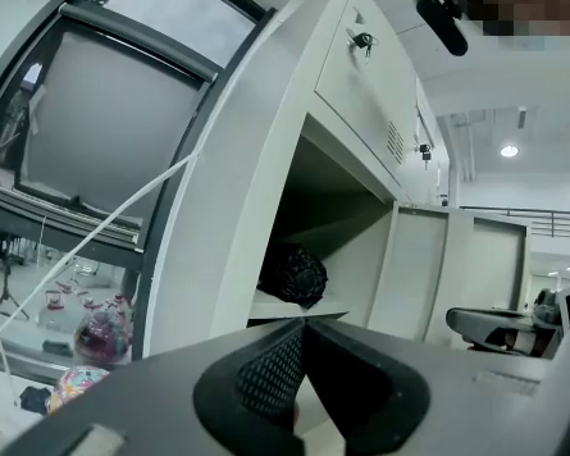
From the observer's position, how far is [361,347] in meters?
0.07

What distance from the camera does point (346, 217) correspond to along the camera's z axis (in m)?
0.40

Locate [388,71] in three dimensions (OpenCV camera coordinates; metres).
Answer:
(0.194, -0.305, 0.279)

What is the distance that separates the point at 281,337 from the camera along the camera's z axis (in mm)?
83

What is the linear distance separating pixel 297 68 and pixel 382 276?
31.4cm

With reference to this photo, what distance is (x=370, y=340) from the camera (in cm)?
7.3

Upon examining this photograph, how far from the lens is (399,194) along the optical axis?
310 mm

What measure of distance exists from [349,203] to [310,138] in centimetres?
23.8

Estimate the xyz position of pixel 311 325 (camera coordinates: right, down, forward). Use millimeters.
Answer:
(14, 52, 95)

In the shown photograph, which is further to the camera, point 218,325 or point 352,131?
point 352,131

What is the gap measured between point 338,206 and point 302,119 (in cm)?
28.7

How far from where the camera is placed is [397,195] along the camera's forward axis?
307 millimetres

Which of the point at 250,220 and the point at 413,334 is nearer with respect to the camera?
the point at 250,220

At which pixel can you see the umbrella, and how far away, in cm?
(292, 277), 24.0 cm

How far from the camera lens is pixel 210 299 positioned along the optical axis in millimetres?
142

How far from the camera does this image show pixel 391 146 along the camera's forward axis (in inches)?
11.15

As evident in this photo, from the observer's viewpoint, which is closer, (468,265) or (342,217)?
(468,265)

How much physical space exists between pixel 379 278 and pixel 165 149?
2.717 ft
